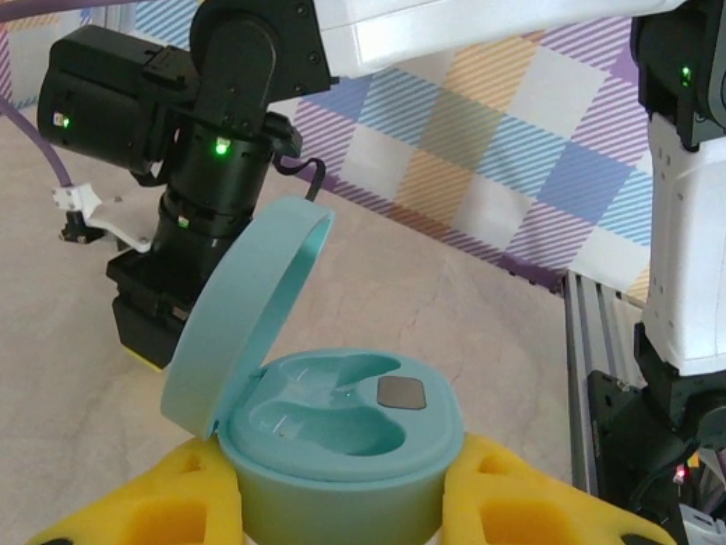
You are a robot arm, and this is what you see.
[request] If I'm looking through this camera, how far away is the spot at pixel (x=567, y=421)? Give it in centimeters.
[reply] Looks like 53.5 cm.
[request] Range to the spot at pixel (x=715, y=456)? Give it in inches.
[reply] It's 21.7 in away.
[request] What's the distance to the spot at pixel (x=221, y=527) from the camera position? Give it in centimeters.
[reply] That's 6.3 cm.
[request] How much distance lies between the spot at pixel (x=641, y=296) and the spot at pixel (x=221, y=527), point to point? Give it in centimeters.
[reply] Looks like 82.3 cm.
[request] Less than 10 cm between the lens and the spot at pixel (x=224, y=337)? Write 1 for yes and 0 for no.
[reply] 1
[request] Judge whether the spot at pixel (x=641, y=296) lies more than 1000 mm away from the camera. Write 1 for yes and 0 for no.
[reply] 0
